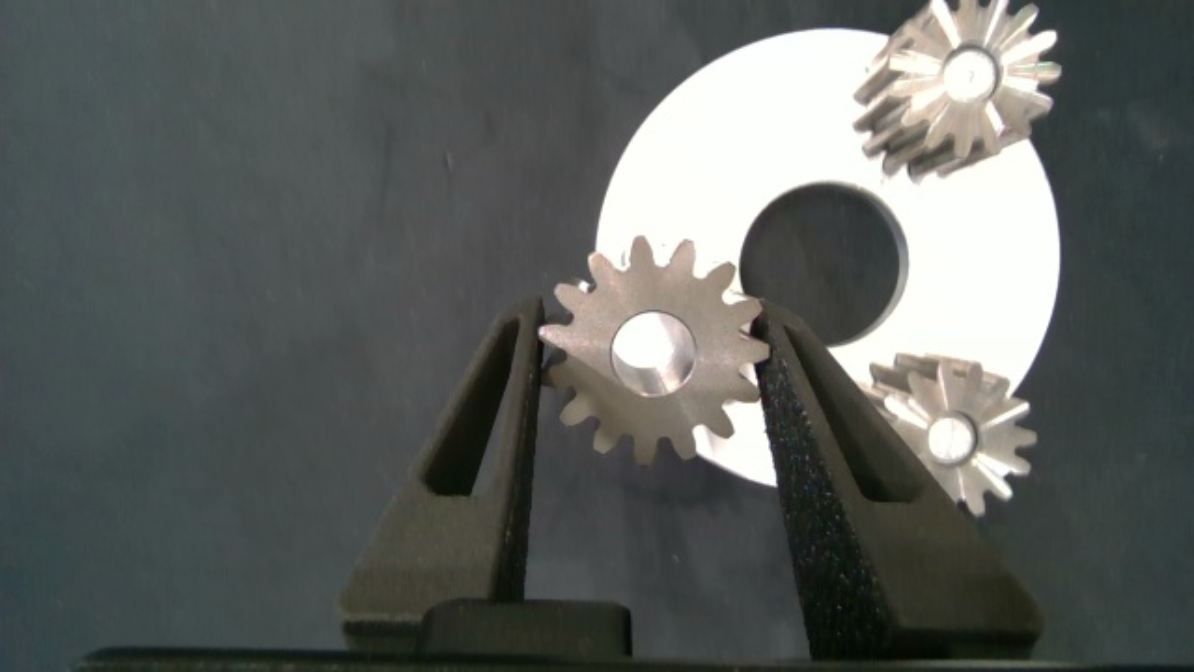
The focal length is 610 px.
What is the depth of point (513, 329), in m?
0.11
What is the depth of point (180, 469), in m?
0.21
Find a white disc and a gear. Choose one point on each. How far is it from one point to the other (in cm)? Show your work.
White disc: at (749, 137), depth ≈ 18.1 cm
Gear: at (661, 400), depth ≈ 11.0 cm
Gap in the image plane ≈ 7.9 cm
Depth gap = 18.1 − 11.0 = 7.1 cm
Distance = √(gap in the image plane² + depth gap²) = √(7.9² + 7.1²) = 10.6 cm
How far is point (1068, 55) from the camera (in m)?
0.18
